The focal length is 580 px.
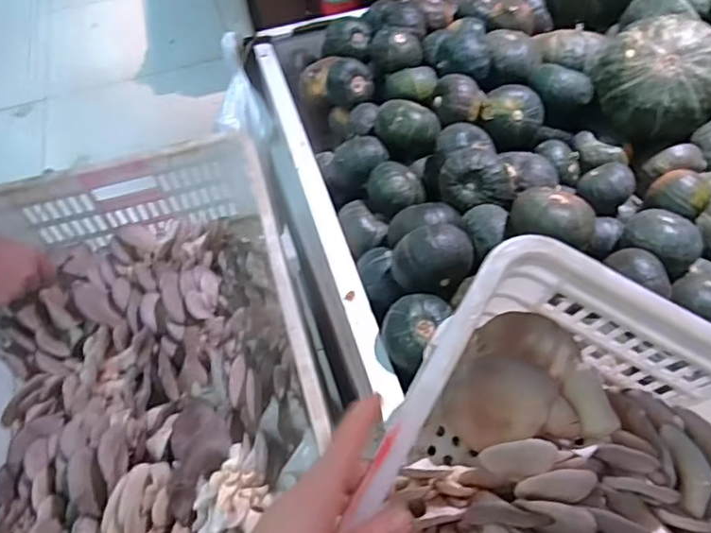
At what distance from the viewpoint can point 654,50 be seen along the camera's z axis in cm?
82.1

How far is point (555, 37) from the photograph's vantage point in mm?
989

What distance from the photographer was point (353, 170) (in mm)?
872

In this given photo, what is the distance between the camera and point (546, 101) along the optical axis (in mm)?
897

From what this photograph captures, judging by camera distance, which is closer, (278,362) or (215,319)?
(278,362)

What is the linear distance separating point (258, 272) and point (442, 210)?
28.0 centimetres

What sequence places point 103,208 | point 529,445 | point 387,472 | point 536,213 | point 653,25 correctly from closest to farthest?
point 387,472
point 529,445
point 536,213
point 653,25
point 103,208

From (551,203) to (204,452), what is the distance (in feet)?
1.600

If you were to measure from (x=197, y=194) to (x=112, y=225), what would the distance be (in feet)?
0.464

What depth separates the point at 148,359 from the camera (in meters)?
0.775

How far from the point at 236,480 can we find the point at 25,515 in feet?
0.795

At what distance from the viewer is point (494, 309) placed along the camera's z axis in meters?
0.538

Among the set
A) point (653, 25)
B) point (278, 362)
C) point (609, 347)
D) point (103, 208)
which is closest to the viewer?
point (609, 347)

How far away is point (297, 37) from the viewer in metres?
1.114

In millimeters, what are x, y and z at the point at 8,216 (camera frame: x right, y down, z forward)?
(-503, -72, 878)

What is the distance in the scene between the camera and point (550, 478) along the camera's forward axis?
42.3cm

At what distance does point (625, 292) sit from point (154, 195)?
74.5 centimetres

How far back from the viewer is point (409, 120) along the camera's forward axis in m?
0.841

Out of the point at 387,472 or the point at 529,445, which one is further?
the point at 529,445

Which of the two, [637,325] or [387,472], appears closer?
[387,472]

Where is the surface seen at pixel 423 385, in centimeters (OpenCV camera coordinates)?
(4.4, 7.6, 37.1)

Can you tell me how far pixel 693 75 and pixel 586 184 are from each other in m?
0.248

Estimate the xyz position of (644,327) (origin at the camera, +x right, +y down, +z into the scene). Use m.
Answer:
(0.223, 0.047, 0.435)
